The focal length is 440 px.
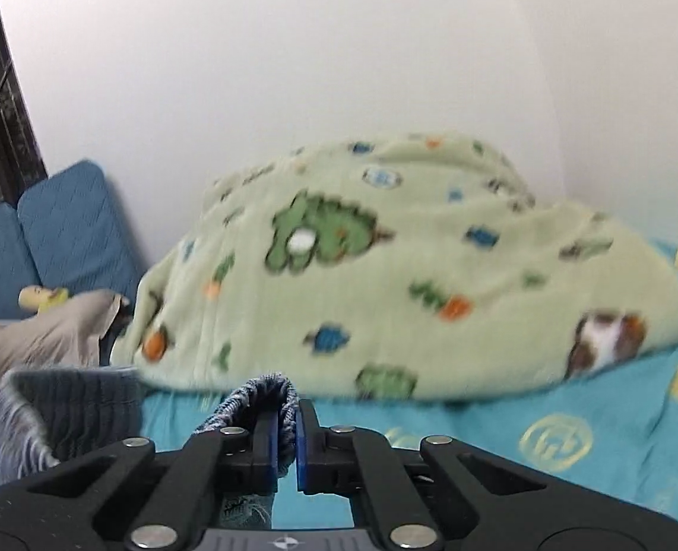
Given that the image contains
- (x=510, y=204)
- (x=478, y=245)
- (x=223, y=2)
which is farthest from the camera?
(x=223, y=2)

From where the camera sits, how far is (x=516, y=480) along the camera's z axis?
0.234 feet

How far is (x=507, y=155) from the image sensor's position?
1088 mm

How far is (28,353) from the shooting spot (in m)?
0.806

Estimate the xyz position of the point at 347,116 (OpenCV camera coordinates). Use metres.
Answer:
(0.028, -0.404, 1.080)

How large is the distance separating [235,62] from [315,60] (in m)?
0.207

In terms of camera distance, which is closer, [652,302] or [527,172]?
[652,302]

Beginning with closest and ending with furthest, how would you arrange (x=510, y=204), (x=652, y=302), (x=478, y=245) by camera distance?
(x=652, y=302) < (x=478, y=245) < (x=510, y=204)

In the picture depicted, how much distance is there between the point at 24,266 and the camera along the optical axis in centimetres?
111.2

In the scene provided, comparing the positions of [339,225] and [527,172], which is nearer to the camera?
[339,225]

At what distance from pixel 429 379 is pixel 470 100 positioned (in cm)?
83.7

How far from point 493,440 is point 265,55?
1021mm

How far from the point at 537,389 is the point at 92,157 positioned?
1.261 m

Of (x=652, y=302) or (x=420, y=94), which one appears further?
(x=420, y=94)

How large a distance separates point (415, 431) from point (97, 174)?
109.5 cm

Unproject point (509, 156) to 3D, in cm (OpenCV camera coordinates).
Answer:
(45.8, -31.7, 108.9)

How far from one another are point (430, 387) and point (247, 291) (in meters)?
0.305

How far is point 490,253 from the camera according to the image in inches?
24.04

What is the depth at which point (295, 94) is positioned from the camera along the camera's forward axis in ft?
3.499

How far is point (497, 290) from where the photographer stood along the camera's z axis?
21.01 inches

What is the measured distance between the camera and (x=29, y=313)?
1095mm

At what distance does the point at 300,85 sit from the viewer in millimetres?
1058

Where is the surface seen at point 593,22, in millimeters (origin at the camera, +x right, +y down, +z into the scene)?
(510, -493, 653)
